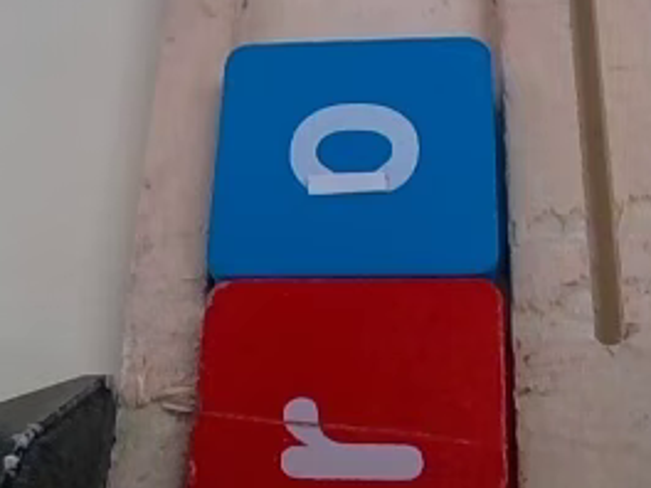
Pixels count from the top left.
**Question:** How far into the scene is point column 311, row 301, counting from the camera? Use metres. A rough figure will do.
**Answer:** 0.10 m

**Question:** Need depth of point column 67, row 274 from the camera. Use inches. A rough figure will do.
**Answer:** 5 in

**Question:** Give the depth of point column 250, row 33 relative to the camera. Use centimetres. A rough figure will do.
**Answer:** 12 cm

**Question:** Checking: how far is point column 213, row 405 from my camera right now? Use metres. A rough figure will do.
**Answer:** 0.10 m

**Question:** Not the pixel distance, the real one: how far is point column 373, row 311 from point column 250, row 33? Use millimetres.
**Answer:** 44 mm

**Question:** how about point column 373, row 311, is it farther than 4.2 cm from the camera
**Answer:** Yes

